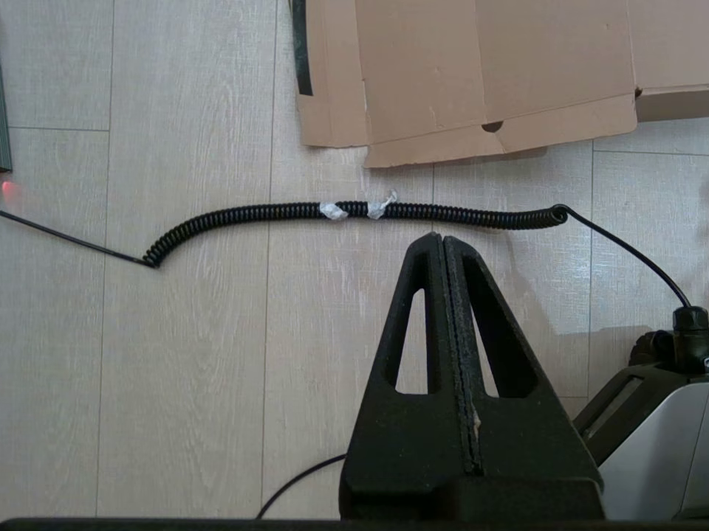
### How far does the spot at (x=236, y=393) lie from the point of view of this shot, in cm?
65 cm

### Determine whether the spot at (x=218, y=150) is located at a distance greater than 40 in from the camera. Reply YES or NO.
NO

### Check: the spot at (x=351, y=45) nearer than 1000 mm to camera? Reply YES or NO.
YES

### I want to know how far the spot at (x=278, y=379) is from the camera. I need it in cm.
64 cm

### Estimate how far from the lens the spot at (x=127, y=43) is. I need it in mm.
673 mm

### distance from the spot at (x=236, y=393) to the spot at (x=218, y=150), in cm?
32 cm

